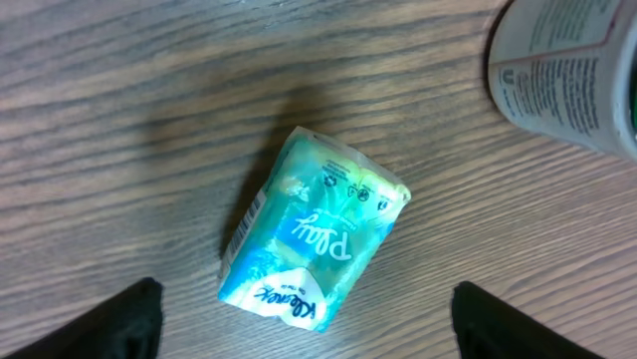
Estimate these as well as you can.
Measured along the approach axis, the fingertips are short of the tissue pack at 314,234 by 2.2 centimeters.
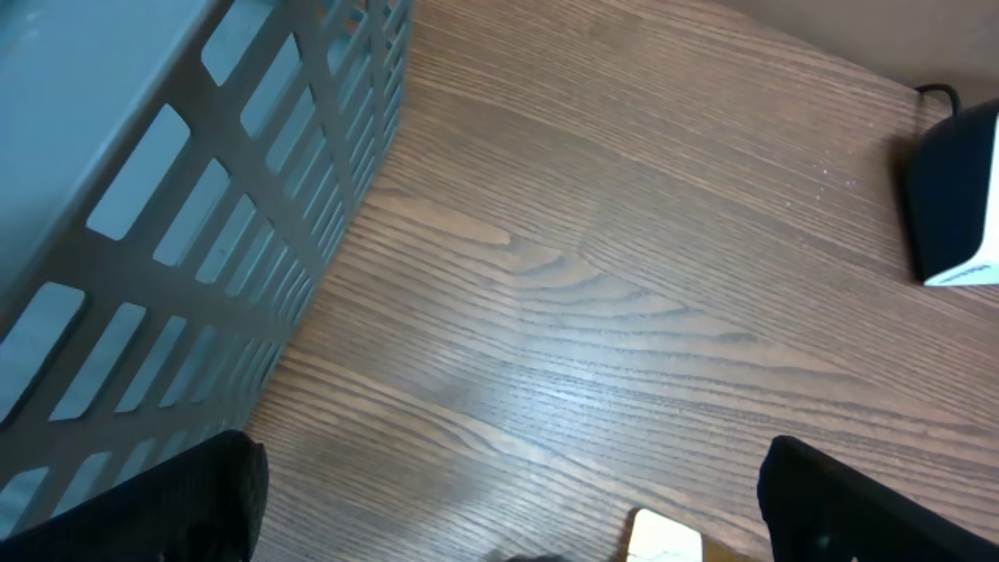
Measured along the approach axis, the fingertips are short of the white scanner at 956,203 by 26.5 centimeters.
